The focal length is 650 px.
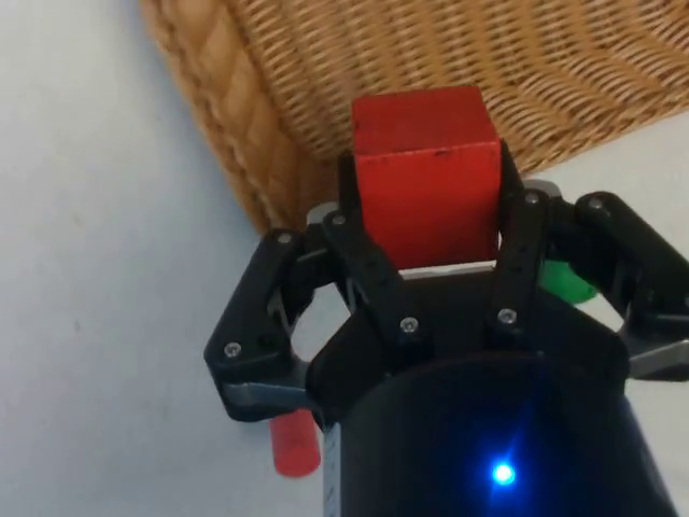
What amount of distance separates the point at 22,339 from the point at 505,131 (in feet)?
1.010

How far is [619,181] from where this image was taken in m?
0.407

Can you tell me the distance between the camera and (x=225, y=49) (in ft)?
1.004

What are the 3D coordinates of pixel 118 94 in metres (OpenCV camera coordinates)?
(-0.117, -0.091, 0.340)

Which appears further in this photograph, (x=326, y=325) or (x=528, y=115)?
(x=326, y=325)

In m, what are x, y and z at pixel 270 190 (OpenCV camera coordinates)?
(-0.036, -0.038, 0.313)

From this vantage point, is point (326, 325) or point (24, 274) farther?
point (326, 325)

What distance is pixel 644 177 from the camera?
0.408 meters

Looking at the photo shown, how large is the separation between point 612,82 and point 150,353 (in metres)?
0.314

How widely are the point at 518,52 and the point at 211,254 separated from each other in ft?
0.678

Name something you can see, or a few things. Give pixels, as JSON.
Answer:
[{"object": "cube", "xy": [425, 172]}]

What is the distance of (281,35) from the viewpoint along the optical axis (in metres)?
0.326

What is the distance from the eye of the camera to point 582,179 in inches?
15.83

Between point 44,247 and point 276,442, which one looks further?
point 276,442

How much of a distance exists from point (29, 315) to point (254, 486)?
0.205 meters

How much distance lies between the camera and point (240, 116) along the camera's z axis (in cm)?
30.6

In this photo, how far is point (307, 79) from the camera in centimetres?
33.7

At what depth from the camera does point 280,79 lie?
335 mm
